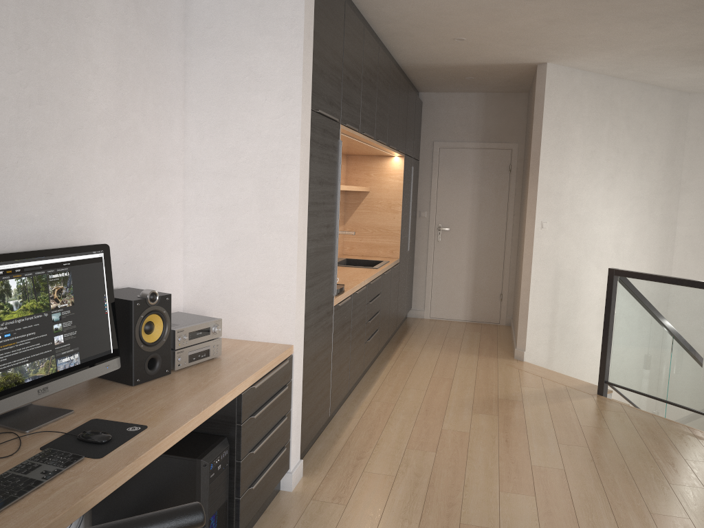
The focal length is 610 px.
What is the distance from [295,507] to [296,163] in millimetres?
1638

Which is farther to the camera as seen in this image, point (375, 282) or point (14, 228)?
point (375, 282)

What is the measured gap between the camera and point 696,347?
415 centimetres

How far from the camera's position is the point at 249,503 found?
2.55 m

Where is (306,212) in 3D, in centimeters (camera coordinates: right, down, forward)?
(-22, -26, 304)

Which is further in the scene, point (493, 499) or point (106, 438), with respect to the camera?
point (493, 499)

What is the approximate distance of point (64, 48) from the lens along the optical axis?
2.14 m

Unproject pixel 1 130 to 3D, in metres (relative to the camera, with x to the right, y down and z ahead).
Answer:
(-1.09, -0.42, 1.90)

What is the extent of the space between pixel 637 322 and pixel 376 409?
2.04m

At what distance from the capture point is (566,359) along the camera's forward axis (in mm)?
5993

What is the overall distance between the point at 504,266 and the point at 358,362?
3.24 m

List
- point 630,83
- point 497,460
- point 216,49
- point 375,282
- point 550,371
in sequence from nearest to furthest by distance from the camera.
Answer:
1. point 216,49
2. point 497,460
3. point 375,282
4. point 550,371
5. point 630,83

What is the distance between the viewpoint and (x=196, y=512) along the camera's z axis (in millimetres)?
975

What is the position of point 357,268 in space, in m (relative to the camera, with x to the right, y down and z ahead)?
(0.05, 0.04, 5.26)

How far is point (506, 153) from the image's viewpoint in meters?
7.05

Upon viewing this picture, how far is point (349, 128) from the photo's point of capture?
3803mm

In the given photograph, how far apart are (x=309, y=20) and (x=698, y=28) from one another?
2.89 metres

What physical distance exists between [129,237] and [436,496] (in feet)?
6.36

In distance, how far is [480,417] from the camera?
419cm

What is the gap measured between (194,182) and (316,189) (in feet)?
2.02

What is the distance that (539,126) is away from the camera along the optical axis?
5453 millimetres

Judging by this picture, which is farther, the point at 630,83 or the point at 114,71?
the point at 630,83

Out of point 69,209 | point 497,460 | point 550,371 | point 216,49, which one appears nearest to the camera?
point 69,209
